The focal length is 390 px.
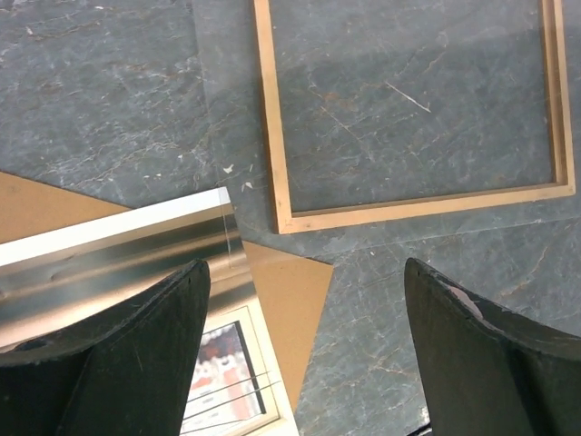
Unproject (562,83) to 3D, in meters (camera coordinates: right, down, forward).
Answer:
(0.385, -0.191, 0.532)

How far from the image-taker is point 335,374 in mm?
427

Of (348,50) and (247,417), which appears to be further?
(348,50)

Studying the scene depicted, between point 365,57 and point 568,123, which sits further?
point 568,123

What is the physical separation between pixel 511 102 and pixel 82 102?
509 millimetres

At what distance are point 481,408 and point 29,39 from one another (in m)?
0.412

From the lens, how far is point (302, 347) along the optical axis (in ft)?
1.348

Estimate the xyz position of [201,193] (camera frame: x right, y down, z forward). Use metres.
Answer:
(-0.084, -0.024, 0.377)

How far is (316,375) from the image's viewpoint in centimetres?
42.0

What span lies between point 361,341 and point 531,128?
1.230 ft

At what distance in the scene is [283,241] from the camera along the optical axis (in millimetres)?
410

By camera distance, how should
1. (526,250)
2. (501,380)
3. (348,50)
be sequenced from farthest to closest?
(526,250), (348,50), (501,380)

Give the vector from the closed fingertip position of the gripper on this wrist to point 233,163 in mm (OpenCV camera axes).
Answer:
(-61, -73, 243)

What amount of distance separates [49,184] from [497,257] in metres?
0.511

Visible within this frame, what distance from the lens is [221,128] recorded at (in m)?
0.388

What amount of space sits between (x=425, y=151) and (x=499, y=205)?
5.37 inches

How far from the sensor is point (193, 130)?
1.247 feet

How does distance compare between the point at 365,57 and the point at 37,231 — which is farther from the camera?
the point at 365,57

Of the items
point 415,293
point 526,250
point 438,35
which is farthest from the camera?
point 526,250

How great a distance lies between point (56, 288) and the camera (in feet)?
1.117

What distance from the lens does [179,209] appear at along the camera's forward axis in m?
0.371

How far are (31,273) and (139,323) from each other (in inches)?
12.03

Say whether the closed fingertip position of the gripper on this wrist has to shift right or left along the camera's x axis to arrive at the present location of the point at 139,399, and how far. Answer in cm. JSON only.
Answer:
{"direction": "left", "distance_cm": 4.0}

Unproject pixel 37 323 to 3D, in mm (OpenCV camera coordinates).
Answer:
(-211, 89, 336)

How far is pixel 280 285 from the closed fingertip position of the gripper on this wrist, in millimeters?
260

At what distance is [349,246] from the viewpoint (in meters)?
0.433

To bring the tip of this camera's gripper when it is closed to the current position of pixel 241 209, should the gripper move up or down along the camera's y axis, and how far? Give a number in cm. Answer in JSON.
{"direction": "up", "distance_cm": 2.8}
